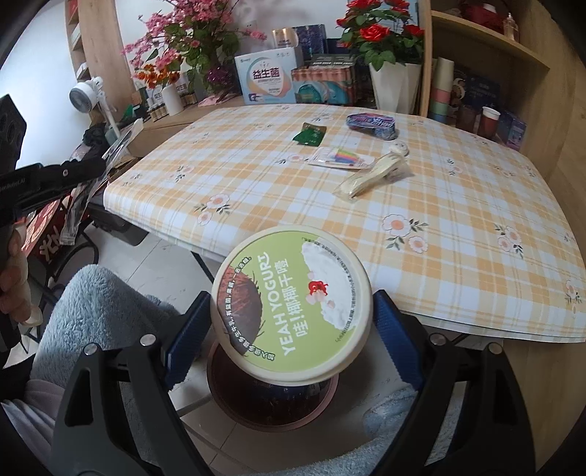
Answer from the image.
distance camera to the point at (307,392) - 45.9 centimeters
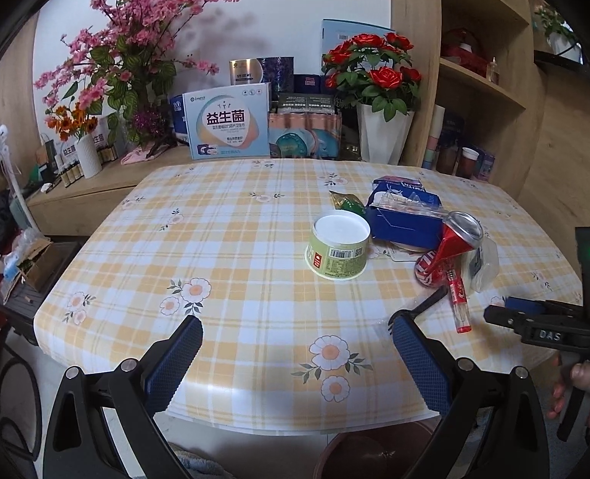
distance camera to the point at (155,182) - 51.6 centimeters
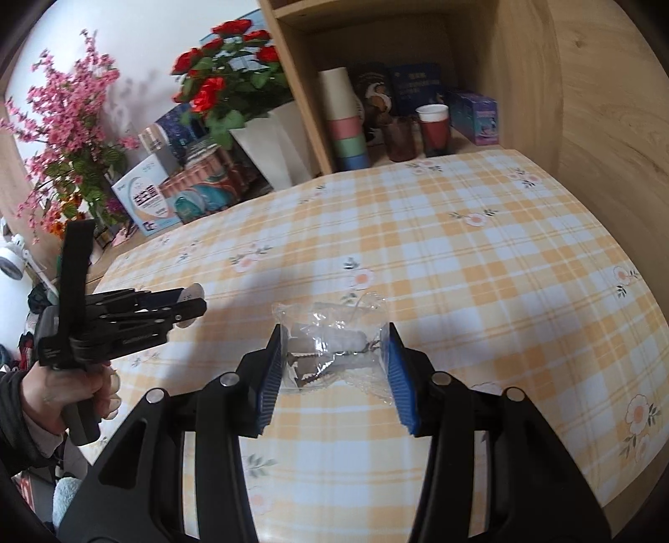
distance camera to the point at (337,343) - 11.1 centimeters
